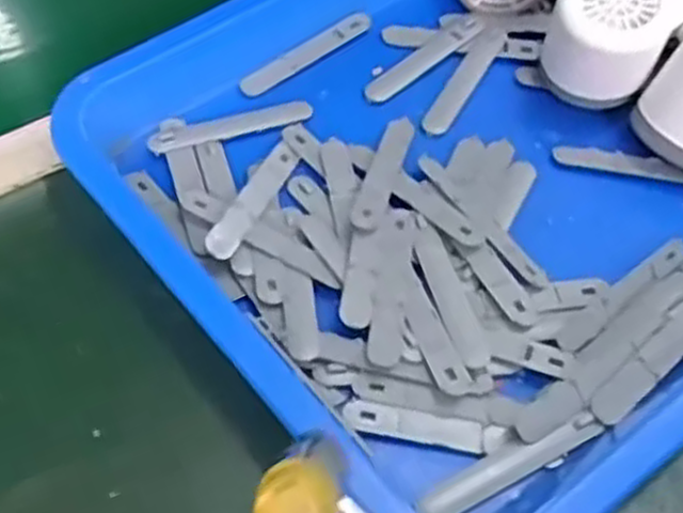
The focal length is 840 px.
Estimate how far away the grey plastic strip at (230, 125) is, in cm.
46.0
